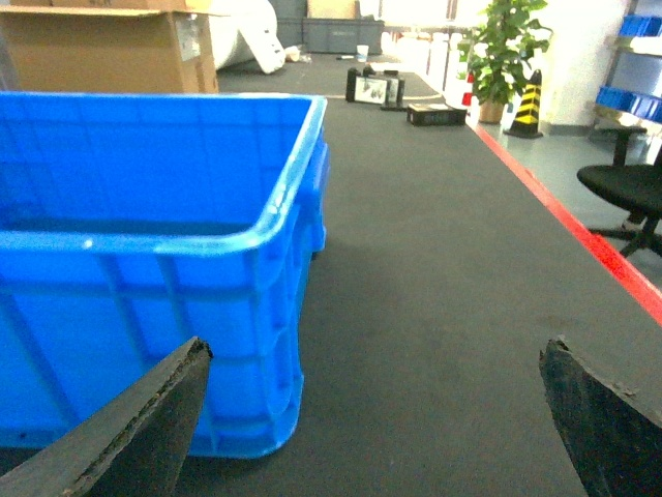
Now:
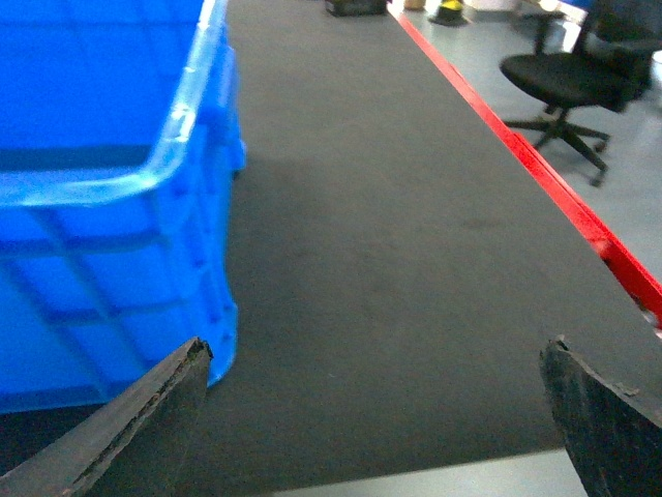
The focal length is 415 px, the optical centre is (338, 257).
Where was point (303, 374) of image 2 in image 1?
[364, 455]
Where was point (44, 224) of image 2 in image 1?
[165, 270]
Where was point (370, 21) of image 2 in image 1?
[449, 130]
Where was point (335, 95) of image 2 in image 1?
[412, 192]
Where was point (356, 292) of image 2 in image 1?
[423, 378]
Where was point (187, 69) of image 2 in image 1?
[290, 158]
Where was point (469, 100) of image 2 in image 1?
[546, 203]
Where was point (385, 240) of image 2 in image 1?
[455, 329]
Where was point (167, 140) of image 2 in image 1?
[270, 210]
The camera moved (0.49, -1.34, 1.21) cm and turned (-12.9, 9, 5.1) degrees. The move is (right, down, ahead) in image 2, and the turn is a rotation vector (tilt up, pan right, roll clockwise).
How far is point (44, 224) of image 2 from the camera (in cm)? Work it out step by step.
Same point in image 1: (165, 270)
Lens distortion: small
Without the rotation = (165, 270) rotated by (12.9, -9, -5.1) degrees = (77, 193)
Disparity in x = 77 − 44 = 33 px
Pixels from centre = 77 − 338 = -261 px
Depth = (focal length × move right − pixels from centre × move ahead) / disparity = (415 × 0.49 − (-261) × 1.21) / 33 = (203.35 − (-315.81)) / 33 = 519.16 / 33 = 15.7 cm
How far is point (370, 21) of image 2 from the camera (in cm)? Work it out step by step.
Same point in image 1: (449, 130)
Lens distortion: small
Without the rotation = (449, 130) rotated by (12.9, -9, -5.1) degrees = (372, 16)
Disparity in y = 16 − 21 = -5 px, too small to triangulate
Estimated depth ≈ 96.8 cm
